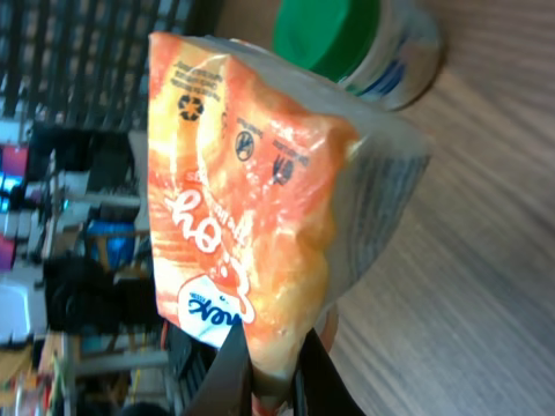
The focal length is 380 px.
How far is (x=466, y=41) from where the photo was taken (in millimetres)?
215

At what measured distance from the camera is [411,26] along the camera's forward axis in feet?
0.671

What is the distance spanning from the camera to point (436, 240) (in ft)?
0.720

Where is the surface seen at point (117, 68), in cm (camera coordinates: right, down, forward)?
(-21.0, -18.3, 49.2)

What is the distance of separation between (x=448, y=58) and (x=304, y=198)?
0.674 feet

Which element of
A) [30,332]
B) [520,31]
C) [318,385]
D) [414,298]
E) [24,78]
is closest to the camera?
[318,385]

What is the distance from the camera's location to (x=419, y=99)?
0.239 metres

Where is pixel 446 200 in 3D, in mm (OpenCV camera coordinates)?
(99, -4, 216)

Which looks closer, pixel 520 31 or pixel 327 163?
pixel 327 163

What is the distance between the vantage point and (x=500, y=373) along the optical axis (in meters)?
0.183

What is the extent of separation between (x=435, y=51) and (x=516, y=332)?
0.161 metres

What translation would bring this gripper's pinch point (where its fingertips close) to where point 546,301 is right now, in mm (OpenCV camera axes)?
(123, 9, 75)

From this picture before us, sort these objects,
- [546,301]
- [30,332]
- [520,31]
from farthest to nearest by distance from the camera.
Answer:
[30,332]
[520,31]
[546,301]

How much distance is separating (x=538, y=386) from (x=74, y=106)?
0.549m

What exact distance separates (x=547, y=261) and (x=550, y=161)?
0.156 feet

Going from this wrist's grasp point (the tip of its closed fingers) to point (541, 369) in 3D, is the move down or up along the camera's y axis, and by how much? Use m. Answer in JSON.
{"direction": "down", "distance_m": 0.040}

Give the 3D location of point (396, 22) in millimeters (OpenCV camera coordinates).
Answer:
(63, -99, 198)

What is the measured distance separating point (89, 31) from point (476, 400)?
20.58 inches

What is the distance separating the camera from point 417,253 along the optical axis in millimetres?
229

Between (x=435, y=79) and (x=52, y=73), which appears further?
(x=52, y=73)

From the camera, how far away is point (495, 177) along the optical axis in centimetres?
19.4

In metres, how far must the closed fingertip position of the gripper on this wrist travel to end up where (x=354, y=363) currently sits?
0.190

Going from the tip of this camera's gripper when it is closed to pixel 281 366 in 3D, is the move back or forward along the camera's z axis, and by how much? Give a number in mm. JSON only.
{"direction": "back", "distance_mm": 20}

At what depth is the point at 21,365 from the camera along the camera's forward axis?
1922 millimetres

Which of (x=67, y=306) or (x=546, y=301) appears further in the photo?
(x=67, y=306)

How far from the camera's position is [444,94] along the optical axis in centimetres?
22.4

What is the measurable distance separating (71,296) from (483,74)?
0.434 m
